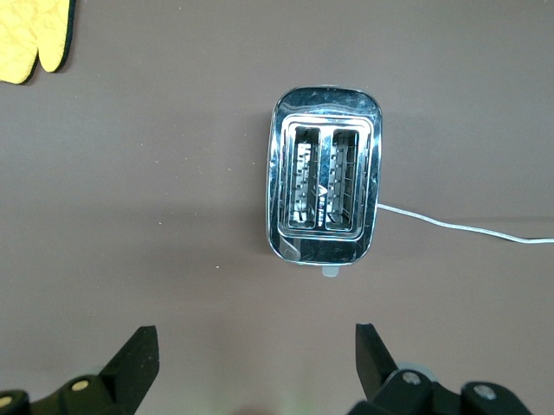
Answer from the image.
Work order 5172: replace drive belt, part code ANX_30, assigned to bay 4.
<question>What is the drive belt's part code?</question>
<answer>ANX_30</answer>
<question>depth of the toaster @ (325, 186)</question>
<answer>18 in</answer>
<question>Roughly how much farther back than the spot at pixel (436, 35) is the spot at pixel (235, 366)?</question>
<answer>4 in</answer>
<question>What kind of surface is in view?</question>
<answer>A plain grey-brown surface</answer>
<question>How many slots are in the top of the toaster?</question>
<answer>There are two slots.</answer>
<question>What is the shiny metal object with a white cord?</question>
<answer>It is a toaster.</answer>
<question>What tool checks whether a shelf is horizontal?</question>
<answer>A spirit level</answer>
